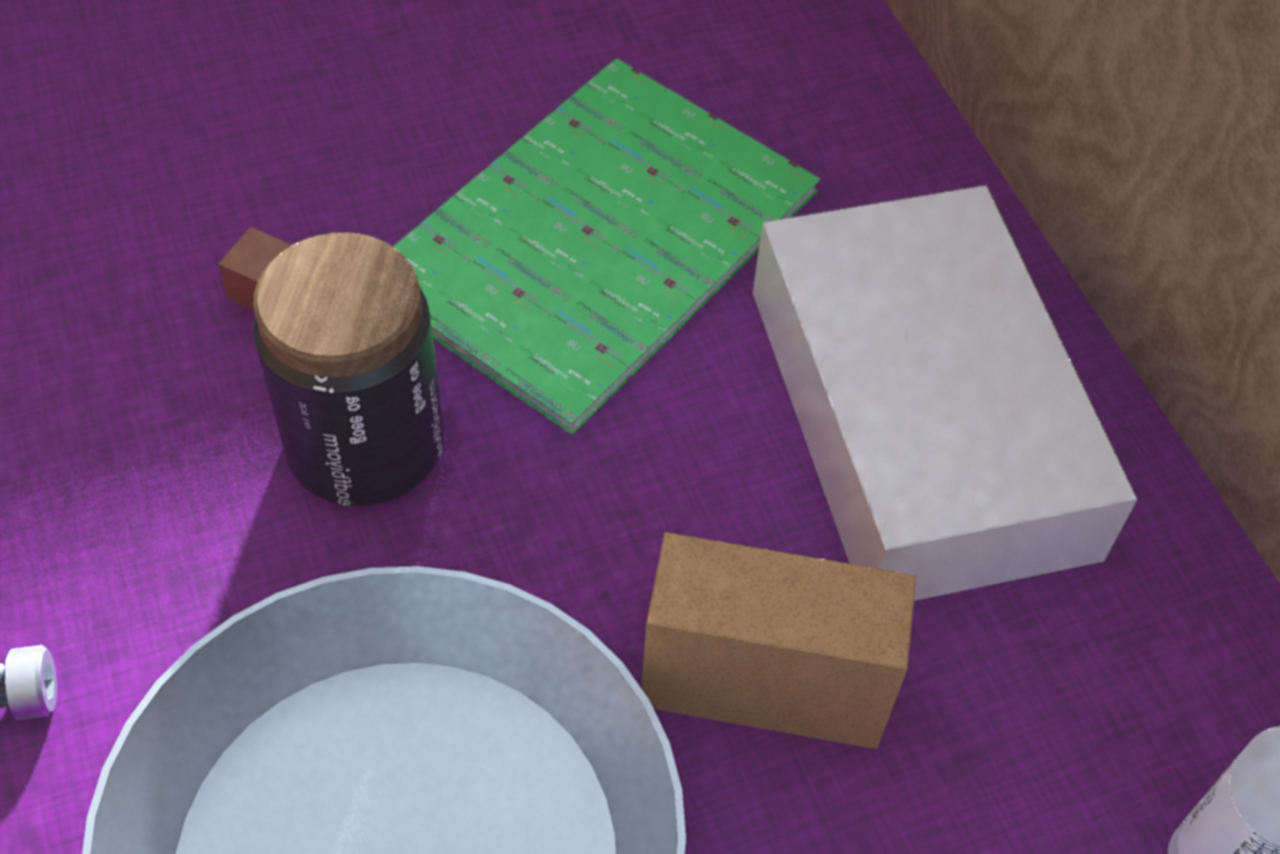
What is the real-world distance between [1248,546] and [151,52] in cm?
66.6

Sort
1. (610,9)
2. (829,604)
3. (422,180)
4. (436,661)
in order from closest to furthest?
(829,604), (436,661), (422,180), (610,9)

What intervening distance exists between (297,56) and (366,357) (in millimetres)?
336

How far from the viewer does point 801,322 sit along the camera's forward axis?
79.6cm

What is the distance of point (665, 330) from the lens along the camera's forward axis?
850 millimetres

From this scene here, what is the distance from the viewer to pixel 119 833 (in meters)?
0.669

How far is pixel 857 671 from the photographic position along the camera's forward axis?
26.65 inches

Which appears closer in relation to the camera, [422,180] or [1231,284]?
[1231,284]

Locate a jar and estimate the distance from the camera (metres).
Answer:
(350, 368), 0.705 metres

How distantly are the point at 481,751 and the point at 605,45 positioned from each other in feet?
1.488

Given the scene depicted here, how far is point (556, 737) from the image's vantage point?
72.9 cm

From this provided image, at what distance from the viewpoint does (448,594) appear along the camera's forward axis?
73.0 centimetres

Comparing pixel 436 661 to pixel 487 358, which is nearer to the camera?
pixel 436 661

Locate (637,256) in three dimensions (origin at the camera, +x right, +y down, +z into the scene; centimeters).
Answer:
(-0.1, -9.1, 87.8)

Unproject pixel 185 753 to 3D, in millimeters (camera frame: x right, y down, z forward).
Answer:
(-194, 140, 704)

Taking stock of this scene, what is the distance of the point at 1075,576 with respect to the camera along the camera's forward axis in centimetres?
78.8

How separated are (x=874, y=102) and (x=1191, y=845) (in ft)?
1.533

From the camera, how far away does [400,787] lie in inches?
28.11
